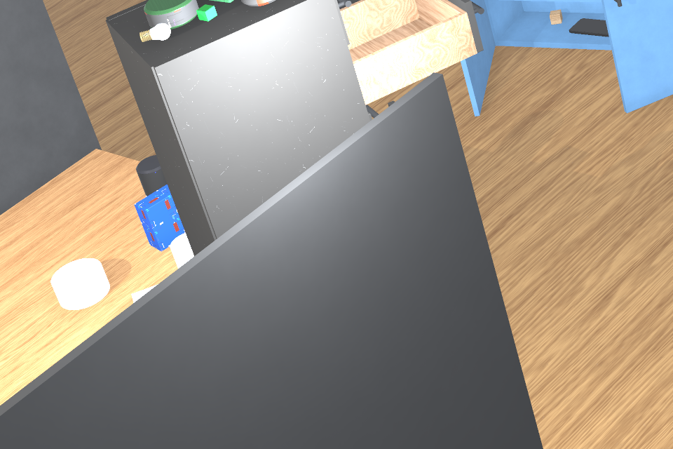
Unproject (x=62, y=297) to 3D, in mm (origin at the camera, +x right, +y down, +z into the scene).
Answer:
(-516, 137, 3276)

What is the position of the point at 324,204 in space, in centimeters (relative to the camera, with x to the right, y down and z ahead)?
(-1.9, -3.1, 272.4)

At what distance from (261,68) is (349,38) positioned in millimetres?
348

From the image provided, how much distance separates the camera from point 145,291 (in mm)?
3224

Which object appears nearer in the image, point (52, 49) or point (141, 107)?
point (141, 107)

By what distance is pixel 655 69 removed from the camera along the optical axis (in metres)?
4.553

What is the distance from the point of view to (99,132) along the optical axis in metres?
5.344

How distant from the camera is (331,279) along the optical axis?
9.094 ft

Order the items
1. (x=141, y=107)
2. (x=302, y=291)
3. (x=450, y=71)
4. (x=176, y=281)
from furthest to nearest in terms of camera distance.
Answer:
(x=450, y=71), (x=141, y=107), (x=302, y=291), (x=176, y=281)

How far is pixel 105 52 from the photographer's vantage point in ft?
19.178

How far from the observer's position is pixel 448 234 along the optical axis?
9.679 ft

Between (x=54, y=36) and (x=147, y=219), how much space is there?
0.571 m

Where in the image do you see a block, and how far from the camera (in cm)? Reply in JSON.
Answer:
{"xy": [206, 12], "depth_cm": 276.4}

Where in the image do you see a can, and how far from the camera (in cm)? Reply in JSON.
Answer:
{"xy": [170, 12], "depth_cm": 276.5}

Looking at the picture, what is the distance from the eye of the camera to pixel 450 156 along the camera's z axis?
2.912m

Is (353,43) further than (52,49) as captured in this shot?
No

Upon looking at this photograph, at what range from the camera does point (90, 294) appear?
3.271 metres

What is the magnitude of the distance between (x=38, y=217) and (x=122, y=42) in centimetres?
89.3

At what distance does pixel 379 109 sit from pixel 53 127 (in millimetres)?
1451
